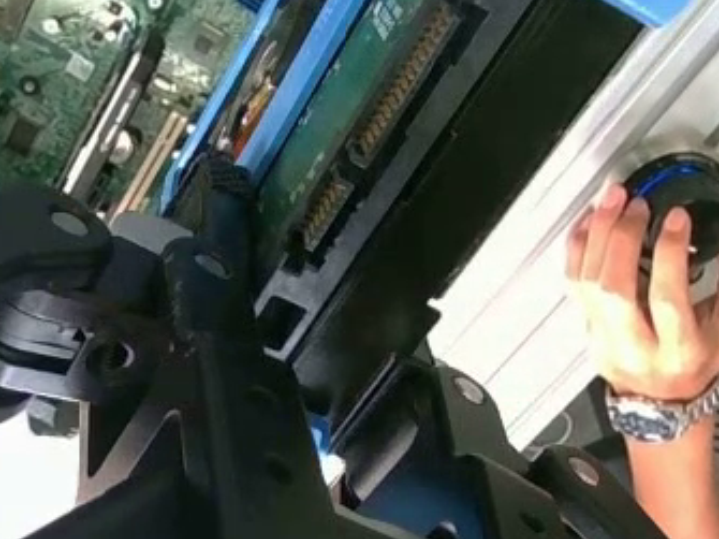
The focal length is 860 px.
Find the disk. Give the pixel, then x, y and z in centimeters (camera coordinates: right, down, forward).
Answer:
(415, 65), at (0.7, -2.7, 11.6)

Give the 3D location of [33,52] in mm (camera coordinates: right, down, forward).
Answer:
(-175, -117, 442)

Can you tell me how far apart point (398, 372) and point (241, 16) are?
0.349 meters

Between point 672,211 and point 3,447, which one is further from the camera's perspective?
point 3,447

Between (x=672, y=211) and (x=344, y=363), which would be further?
(x=672, y=211)

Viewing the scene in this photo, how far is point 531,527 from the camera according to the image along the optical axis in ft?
0.317

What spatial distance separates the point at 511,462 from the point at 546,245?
0.446 meters

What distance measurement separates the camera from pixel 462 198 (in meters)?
0.123

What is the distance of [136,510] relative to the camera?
0.248 ft

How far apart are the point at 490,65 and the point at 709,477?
59.8 centimetres

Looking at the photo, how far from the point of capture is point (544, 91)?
0.379 ft

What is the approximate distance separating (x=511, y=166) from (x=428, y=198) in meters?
0.012

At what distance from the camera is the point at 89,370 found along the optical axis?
0.362 feet

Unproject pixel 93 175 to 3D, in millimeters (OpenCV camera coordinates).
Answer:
(-130, -47, 407)

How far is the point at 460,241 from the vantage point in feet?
0.415

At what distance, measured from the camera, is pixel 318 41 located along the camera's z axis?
14.9 centimetres

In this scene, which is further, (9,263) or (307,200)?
(307,200)

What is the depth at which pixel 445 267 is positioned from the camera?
0.128 m
